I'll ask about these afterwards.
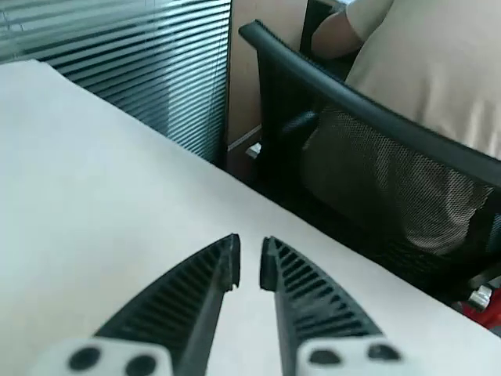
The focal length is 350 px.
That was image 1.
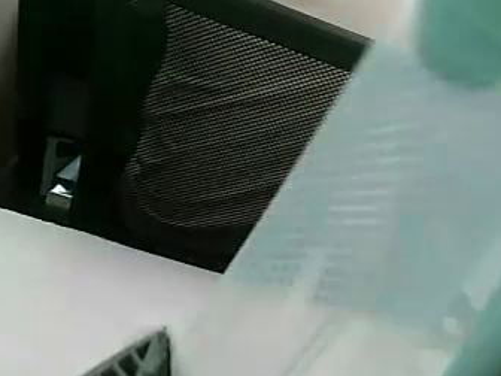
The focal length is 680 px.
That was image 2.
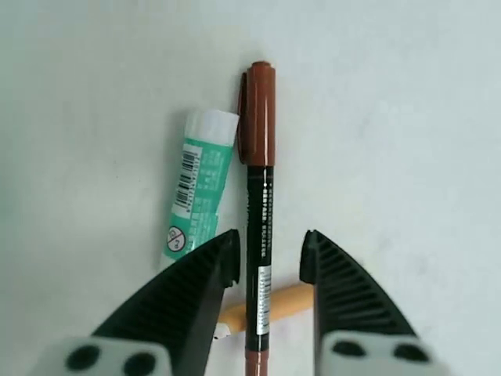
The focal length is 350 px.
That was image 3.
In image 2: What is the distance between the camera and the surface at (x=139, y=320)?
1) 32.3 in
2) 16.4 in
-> 2
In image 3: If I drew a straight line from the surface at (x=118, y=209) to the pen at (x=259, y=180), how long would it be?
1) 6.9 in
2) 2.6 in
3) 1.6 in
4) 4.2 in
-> 2
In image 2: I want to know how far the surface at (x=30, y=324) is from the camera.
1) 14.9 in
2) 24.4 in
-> 1
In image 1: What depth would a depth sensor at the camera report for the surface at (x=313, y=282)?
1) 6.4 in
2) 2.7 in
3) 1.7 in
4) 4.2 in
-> 4
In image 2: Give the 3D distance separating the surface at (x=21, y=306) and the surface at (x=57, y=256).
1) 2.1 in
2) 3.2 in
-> 1
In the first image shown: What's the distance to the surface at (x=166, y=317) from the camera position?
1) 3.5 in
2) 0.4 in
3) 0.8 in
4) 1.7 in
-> 1
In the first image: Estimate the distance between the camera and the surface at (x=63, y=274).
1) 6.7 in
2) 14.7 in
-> 2
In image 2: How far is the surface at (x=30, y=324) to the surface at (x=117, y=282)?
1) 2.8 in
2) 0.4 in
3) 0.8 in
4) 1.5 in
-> 1
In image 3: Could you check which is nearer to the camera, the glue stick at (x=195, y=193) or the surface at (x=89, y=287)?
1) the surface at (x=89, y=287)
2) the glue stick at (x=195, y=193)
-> 2
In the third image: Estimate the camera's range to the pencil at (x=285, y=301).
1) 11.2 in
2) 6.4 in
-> 2
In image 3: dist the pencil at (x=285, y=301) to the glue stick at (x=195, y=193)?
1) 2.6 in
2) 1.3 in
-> 1
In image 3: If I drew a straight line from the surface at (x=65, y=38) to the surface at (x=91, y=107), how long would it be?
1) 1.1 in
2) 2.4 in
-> 1
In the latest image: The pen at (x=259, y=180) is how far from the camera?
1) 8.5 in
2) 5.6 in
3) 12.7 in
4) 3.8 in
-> 2
